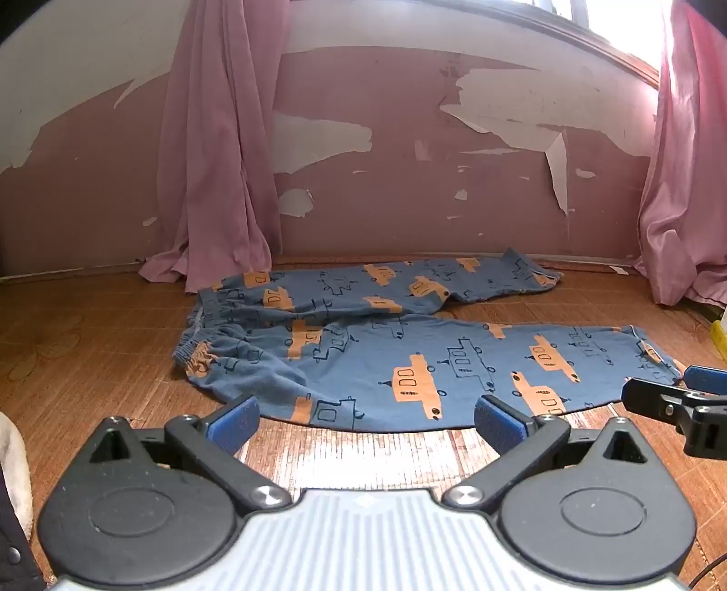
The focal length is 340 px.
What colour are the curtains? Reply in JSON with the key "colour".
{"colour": "pink"}
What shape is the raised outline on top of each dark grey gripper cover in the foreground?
It is a rounded oval.
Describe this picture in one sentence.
A gripper with blue pads faces a pair of patterned trousers spread out on a brown floor, in front of a wall with peeling paint and hanging curtains.
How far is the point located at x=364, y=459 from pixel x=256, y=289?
11.3 inches
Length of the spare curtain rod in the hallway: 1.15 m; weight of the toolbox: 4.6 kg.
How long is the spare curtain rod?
The spare curtain rod is 1.15 m long.
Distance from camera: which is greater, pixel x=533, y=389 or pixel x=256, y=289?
pixel x=256, y=289
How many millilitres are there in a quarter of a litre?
250 millilitres
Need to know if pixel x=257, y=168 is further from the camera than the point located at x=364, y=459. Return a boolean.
true
